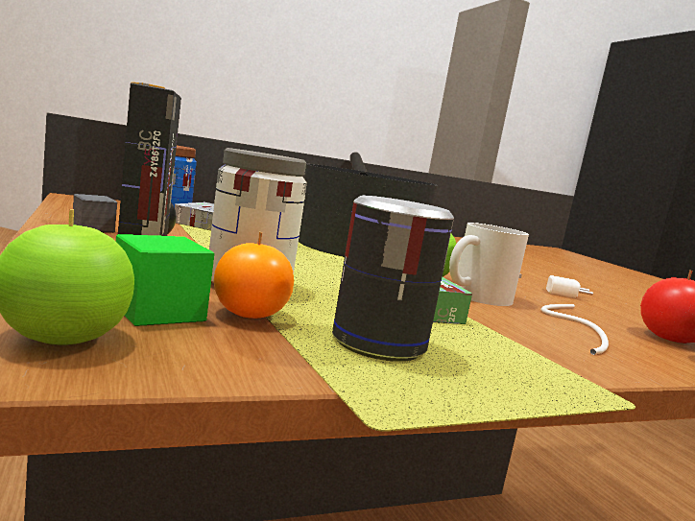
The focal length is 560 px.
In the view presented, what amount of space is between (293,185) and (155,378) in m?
0.234

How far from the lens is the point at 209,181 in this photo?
1006mm

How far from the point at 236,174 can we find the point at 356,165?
527mm

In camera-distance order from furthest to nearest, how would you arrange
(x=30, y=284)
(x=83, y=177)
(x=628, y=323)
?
1. (x=83, y=177)
2. (x=628, y=323)
3. (x=30, y=284)

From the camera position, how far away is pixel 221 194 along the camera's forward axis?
49.3 centimetres

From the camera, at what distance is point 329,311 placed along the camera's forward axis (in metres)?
0.495

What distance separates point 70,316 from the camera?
12.03 inches

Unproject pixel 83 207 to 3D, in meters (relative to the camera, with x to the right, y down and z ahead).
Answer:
(-0.311, -0.062, 0.648)

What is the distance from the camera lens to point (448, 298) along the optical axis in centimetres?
51.4

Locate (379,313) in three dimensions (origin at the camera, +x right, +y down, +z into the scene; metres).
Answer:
(0.022, 0.037, 0.386)

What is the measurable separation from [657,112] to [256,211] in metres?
2.176

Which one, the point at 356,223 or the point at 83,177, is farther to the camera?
the point at 83,177

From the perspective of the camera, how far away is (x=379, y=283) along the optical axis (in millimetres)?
383

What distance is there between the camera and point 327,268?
2.222 ft

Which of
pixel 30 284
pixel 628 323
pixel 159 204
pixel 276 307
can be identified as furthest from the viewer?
pixel 628 323

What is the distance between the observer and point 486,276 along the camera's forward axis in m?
0.625

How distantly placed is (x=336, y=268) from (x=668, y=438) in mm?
1906

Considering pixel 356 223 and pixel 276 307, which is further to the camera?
pixel 276 307

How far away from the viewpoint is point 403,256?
0.378 m

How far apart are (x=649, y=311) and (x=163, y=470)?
93.2 centimetres

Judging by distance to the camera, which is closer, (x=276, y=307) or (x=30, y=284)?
(x=30, y=284)

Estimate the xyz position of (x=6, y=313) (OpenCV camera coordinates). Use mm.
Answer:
(-190, 29, 306)

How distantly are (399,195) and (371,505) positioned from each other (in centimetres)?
88.6
